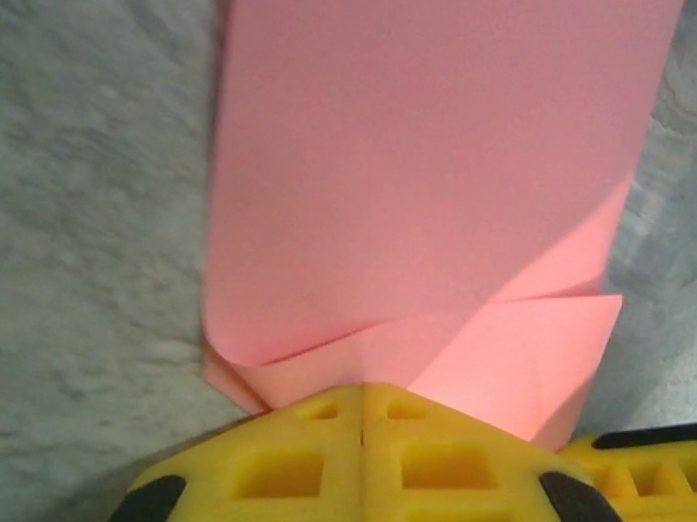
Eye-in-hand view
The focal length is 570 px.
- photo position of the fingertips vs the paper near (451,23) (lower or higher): Lower.
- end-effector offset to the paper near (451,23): Right 1 inch, up 2 inches and forward 1 inch.
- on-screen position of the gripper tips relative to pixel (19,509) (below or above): Above.
